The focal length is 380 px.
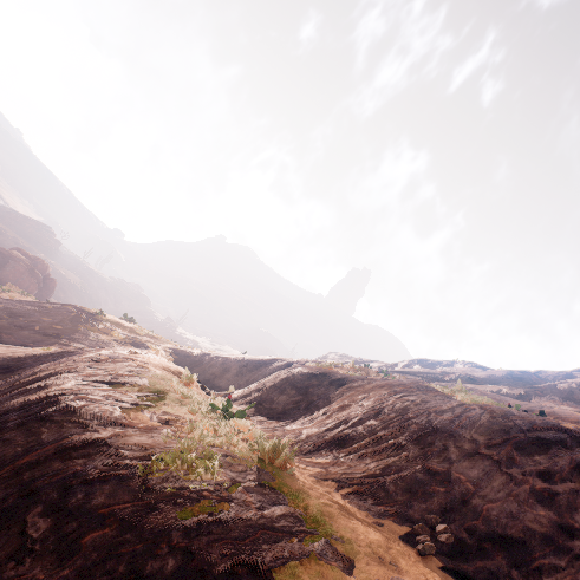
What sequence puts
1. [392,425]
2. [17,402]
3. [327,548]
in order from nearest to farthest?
1. [327,548]
2. [17,402]
3. [392,425]

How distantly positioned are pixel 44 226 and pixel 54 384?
80502mm

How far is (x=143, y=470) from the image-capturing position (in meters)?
3.43

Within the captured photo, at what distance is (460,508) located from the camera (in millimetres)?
4771

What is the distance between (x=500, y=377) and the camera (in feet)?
92.6

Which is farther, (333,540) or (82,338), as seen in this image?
(82,338)

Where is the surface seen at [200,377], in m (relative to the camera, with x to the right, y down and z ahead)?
(-4.82, 4.62, 20.04)

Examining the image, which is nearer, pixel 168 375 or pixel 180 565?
pixel 180 565

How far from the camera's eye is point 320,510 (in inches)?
136

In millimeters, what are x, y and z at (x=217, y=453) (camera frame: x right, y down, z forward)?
(-767, 1711, 3978)

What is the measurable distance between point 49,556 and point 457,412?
242 inches

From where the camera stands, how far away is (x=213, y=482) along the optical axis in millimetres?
3437

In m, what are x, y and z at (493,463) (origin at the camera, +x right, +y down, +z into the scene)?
(2.83, 2.42, 5.38)

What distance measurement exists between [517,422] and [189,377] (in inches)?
216

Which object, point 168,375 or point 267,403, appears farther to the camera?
point 267,403

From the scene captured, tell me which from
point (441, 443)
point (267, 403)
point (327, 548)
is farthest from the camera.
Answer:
point (267, 403)

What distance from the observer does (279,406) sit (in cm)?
1087

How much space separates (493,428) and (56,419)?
20.2ft

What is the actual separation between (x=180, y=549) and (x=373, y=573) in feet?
4.66

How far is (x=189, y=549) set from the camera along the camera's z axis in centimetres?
266

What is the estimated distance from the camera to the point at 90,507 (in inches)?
117

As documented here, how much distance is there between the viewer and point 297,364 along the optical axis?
1583 centimetres

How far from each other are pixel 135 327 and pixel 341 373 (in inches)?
697
